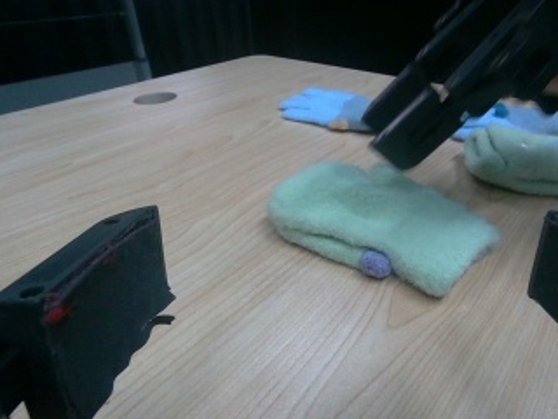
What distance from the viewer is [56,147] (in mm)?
354

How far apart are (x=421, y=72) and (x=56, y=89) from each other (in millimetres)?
1644

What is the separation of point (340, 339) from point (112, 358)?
0.103 metres

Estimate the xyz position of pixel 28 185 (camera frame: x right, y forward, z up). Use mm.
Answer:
(-183, 293, 17)

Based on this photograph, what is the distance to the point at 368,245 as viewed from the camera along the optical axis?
18.5 centimetres

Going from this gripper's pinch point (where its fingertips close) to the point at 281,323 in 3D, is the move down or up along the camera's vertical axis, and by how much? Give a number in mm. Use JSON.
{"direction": "down", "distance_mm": 42}

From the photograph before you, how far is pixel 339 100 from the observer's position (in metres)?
0.387

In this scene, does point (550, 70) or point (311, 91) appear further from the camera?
point (311, 91)

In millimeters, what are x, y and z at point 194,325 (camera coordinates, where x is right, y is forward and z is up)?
(-37, 169, -51)

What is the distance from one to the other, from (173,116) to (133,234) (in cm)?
35.3

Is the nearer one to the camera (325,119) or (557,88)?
(557,88)

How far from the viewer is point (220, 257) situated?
0.208 metres

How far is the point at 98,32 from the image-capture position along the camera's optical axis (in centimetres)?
149.1

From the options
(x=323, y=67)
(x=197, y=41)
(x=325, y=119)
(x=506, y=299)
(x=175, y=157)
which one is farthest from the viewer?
(x=197, y=41)

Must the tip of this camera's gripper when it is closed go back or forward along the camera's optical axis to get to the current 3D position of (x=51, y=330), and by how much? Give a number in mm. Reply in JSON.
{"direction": "back", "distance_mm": 52}

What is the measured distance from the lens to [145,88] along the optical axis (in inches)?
20.31

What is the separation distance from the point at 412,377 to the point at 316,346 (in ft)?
0.128

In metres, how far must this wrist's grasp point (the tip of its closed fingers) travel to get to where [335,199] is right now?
0.096

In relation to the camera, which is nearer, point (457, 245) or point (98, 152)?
point (457, 245)

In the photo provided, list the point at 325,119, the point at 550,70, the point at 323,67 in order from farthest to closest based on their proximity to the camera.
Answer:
the point at 323,67 → the point at 325,119 → the point at 550,70

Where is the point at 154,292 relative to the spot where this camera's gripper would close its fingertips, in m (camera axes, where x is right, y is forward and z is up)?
(-0.048, -0.023, -0.011)

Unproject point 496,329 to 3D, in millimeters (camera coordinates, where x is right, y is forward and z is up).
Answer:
(93, 153, -51)

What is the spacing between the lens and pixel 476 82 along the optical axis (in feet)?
0.485

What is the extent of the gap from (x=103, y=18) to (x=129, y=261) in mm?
1678

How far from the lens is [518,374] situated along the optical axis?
136mm

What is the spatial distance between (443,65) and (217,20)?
4.539 feet

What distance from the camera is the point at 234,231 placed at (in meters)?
0.226
